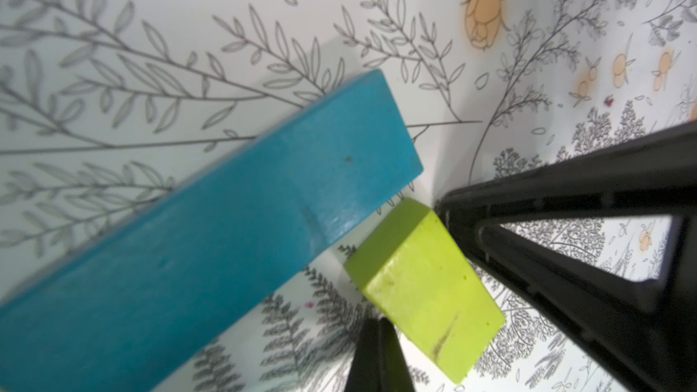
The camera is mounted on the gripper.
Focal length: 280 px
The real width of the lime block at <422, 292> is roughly 29 mm.
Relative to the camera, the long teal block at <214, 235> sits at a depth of 57 mm.
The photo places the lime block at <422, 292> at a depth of 83 mm.
